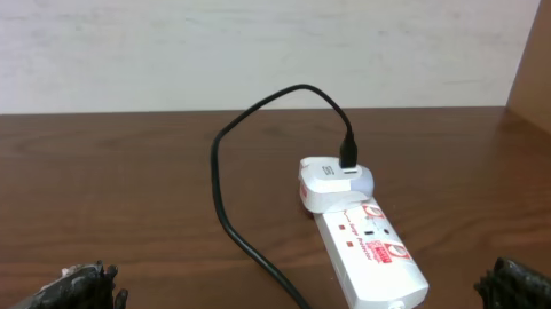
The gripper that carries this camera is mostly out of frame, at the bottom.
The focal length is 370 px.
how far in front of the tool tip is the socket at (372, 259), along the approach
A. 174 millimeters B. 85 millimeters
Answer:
A
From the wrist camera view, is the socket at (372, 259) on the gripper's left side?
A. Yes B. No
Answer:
B
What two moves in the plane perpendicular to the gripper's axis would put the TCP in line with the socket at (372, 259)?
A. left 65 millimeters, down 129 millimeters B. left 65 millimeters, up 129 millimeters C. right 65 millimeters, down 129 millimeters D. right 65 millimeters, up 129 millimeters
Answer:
C
